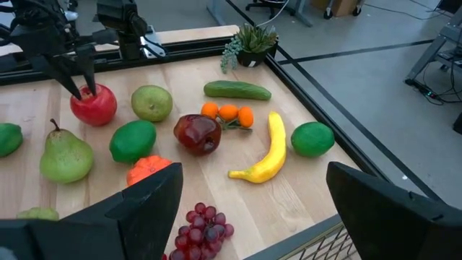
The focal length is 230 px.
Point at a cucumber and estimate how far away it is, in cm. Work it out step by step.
Location: (221, 89)
Endpoints: (203, 87), (269, 91)
Apparent span = √((269 - 203)² + (91 - 87)²) = 66 px
Real span ≈ 15.9 cm
Depth = focal length × real span / apparent span = 230 × 15.9 / 66 = 55.4 cm
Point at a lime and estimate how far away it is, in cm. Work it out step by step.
Location: (312, 138)
Endpoints: (291, 139), (333, 139)
Apparent span = 333 - 291 = 42 px
Real span ≈ 7.9 cm
Depth = focal length × real span / apparent span = 230 × 7.9 / 42 = 43.3 cm
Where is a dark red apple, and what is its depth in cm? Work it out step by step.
Location: (198, 129)
Endpoints: (177, 123), (218, 144)
Apparent span = √((218 - 177)² + (144 - 123)²) = 46 px
Real span ≈ 8.4 cm
Depth = focal length × real span / apparent span = 230 × 8.4 / 46 = 42.0 cm
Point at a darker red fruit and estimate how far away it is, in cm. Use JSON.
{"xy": [191, 215], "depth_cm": 34.0}
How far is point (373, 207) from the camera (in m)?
0.075
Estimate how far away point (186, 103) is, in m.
0.546
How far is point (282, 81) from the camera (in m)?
0.640
